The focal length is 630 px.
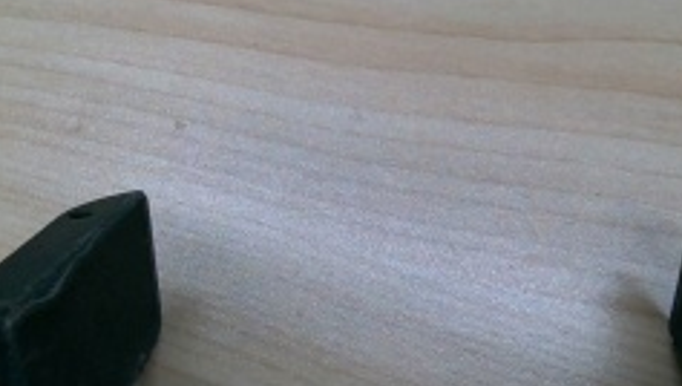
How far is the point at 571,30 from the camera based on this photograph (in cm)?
12.7

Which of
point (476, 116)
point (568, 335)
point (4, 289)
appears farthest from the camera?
point (476, 116)

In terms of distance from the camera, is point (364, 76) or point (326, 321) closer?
point (326, 321)

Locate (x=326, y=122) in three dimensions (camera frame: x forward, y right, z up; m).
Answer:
(0.118, -0.003, 0.013)

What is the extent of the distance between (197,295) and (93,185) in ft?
0.096

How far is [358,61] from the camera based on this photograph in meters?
0.125

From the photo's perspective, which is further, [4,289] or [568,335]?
[568,335]

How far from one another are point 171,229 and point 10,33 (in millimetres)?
59

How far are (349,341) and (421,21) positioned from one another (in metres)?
0.068

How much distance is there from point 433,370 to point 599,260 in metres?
0.034

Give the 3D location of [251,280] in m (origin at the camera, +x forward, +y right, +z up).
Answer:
(0.104, -0.015, -0.015)

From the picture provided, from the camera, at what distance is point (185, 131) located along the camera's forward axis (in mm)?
118

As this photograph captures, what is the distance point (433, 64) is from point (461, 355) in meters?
0.057

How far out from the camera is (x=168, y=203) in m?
0.111

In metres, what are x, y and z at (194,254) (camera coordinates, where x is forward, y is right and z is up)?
(0.106, -0.025, -0.010)

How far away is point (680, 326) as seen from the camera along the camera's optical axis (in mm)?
92

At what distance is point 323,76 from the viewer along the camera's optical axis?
0.404 ft

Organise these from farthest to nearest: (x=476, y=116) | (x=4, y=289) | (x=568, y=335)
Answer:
(x=476, y=116), (x=568, y=335), (x=4, y=289)

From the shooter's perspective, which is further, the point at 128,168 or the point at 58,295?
the point at 128,168

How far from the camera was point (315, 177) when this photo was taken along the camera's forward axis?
0.113 m

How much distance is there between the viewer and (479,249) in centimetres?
10.5

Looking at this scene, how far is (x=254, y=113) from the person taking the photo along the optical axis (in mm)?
119

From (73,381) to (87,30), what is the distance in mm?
85
